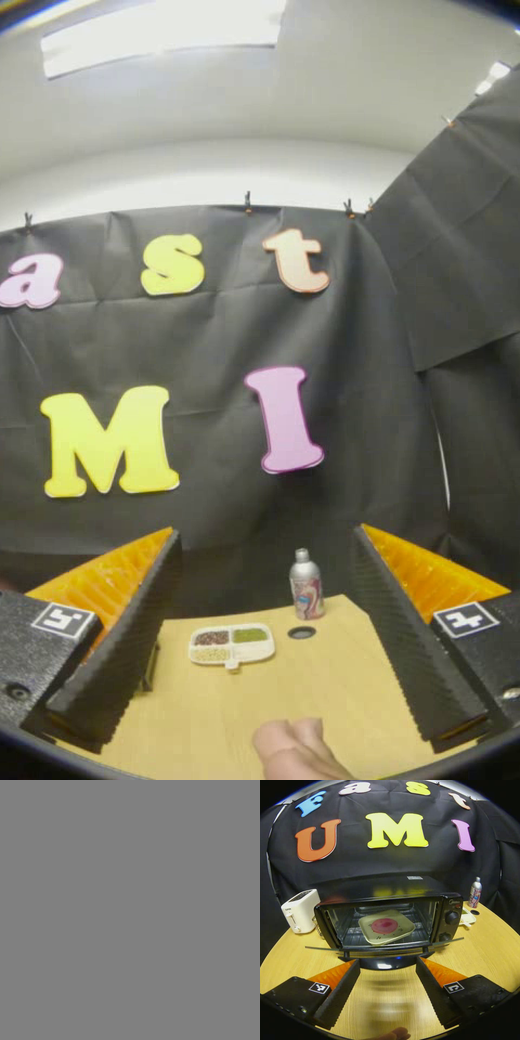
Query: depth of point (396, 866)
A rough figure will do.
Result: About 0.60m.
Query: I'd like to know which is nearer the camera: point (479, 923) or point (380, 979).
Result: Point (380, 979).
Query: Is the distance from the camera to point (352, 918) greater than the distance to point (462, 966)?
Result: Yes.
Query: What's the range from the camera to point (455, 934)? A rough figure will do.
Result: About 0.36m.
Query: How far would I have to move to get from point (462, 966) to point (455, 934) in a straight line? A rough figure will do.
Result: About 0.15m.
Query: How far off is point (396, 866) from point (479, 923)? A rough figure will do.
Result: About 0.54m.
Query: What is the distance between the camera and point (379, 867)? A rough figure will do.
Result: About 0.60m.
